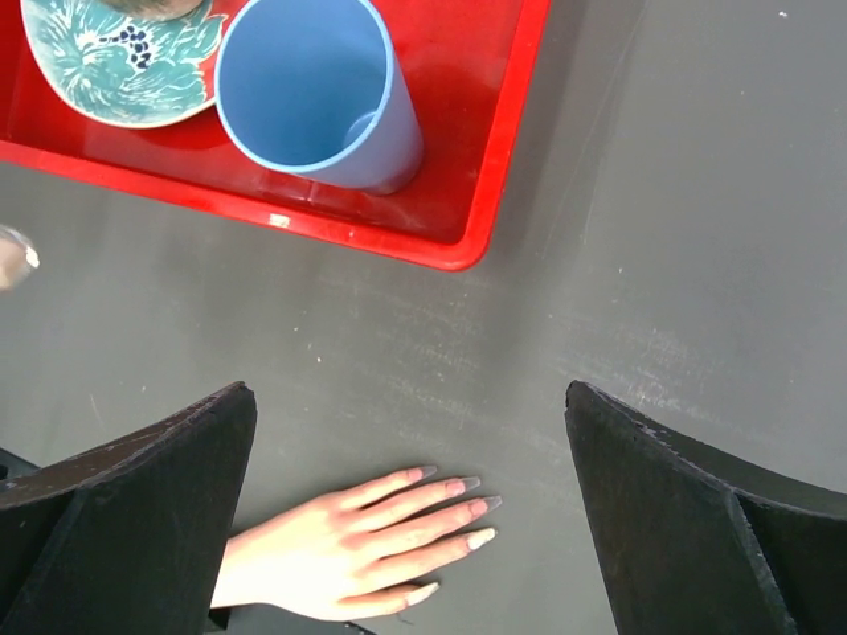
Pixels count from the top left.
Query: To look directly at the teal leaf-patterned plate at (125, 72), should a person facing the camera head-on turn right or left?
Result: Right
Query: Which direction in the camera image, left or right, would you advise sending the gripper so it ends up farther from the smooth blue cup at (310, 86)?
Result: Right
